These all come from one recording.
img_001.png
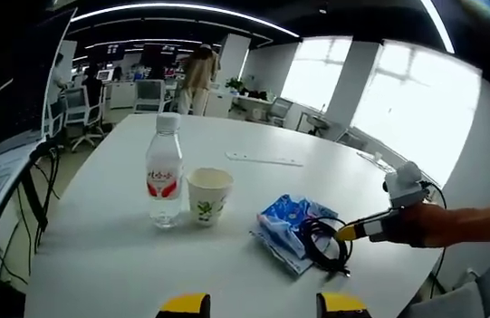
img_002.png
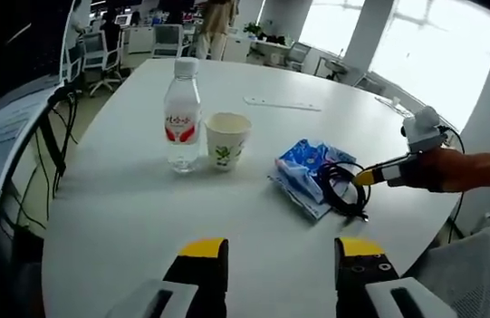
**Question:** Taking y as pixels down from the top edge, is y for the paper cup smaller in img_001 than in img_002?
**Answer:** no

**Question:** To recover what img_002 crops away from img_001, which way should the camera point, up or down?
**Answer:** up

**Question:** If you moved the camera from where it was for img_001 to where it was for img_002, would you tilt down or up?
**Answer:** down

